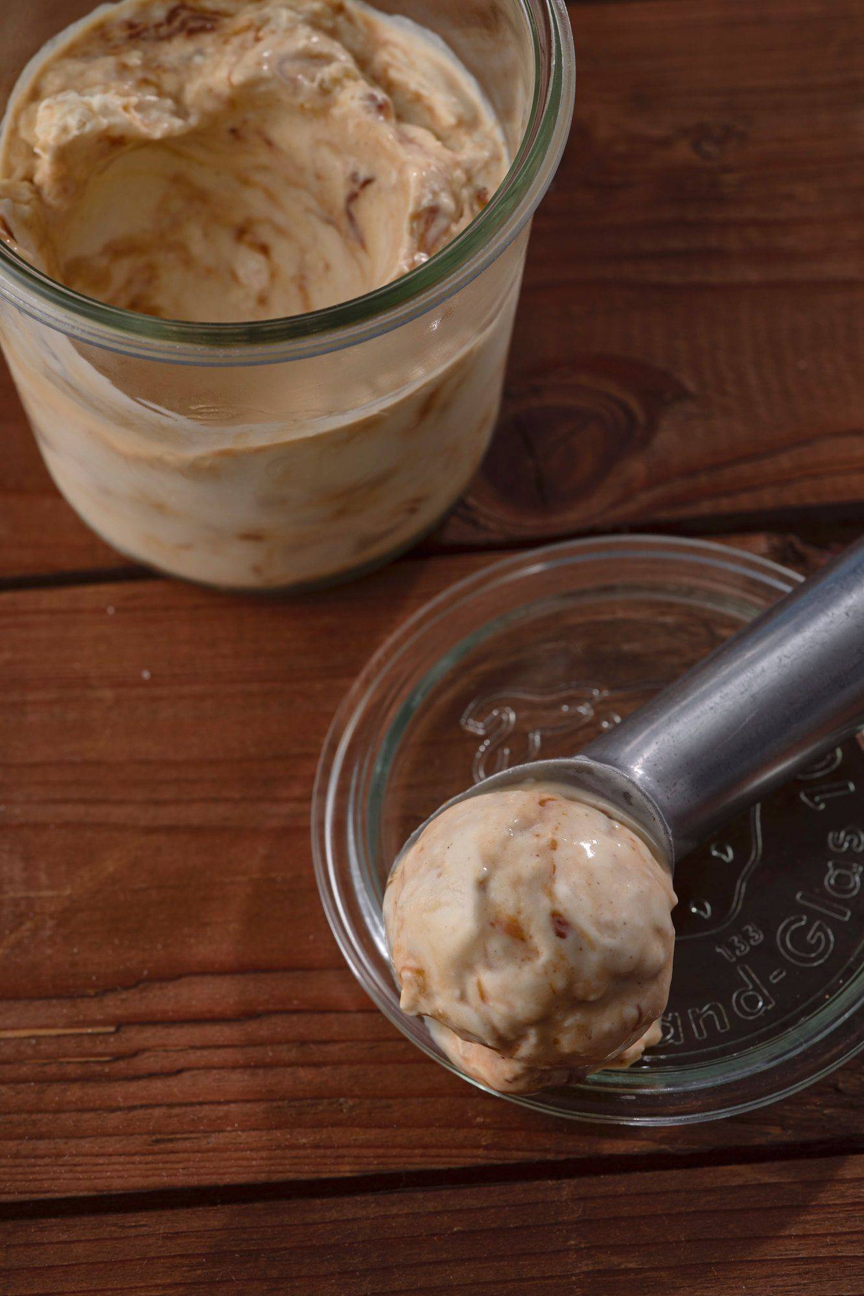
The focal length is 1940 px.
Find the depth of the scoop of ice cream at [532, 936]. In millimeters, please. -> 317
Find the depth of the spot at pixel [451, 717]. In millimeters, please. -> 396
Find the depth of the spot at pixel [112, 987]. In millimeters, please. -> 373
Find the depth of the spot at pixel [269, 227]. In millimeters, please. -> 376
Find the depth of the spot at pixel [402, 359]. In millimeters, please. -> 339
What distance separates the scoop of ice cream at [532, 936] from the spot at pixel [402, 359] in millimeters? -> 102
